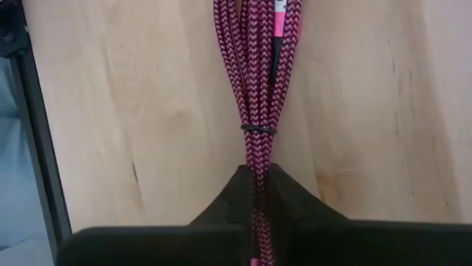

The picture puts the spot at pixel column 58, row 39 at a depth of 127 millimetres.
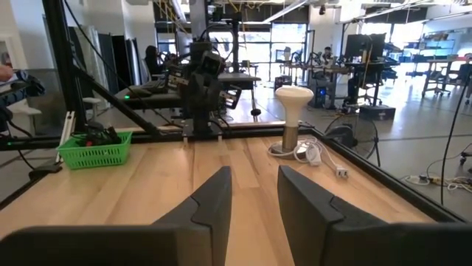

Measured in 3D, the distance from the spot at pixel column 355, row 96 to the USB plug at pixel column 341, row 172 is 4377 millimetres.
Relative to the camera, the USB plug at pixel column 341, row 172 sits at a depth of 516 millimetres.
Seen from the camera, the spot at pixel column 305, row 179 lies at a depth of 90 millimetres.
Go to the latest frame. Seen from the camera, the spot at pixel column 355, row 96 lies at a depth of 4343 millimetres.
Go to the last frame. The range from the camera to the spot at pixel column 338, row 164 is 582 millimetres.
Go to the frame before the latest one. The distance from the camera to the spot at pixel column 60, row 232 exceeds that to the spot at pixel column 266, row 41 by 46 millimetres.
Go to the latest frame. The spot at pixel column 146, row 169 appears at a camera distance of 569 millimetres.
